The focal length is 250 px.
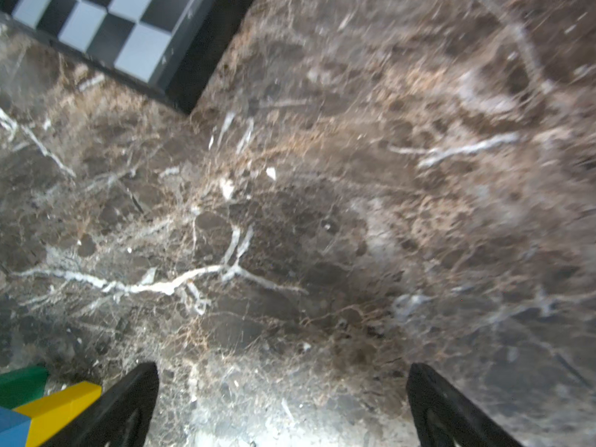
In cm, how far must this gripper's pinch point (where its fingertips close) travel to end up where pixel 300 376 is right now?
4.7

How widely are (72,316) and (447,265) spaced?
0.241 metres

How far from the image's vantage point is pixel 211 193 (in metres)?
0.164

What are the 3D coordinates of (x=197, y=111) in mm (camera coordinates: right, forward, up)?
(-73, 177, 75)

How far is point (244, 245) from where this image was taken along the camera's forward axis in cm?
15.3

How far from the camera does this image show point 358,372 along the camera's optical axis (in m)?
0.130

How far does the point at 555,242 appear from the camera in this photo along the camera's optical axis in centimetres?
12.7

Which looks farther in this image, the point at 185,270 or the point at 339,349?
the point at 185,270

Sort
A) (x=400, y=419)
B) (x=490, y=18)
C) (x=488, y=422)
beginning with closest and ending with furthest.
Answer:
(x=488, y=422)
(x=400, y=419)
(x=490, y=18)

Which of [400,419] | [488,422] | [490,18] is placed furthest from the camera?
[490,18]

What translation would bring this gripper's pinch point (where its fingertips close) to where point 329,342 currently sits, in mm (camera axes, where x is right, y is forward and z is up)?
(23, 41, -7)

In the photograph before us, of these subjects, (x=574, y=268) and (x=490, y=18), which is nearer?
(x=574, y=268)

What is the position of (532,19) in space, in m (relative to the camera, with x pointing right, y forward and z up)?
(0.127, 0.148, 0.103)

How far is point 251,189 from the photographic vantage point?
0.159m

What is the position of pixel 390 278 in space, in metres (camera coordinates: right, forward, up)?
(0.048, 0.136, -0.027)

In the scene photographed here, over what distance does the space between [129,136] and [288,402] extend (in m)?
0.202

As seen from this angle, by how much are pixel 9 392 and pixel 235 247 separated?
163mm

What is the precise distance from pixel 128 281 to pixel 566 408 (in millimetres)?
238

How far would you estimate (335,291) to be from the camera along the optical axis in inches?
5.47

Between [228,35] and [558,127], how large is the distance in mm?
201

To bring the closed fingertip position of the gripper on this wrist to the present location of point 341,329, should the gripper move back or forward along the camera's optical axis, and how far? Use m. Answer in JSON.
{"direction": "forward", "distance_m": 0.041}

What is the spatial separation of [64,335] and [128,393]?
0.145 m

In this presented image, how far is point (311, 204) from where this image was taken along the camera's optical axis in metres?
0.151

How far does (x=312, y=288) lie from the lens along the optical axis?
0.141 metres

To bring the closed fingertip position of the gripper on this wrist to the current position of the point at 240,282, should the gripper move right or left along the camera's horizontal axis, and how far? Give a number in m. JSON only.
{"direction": "left", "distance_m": 0.029}

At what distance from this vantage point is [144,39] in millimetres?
160
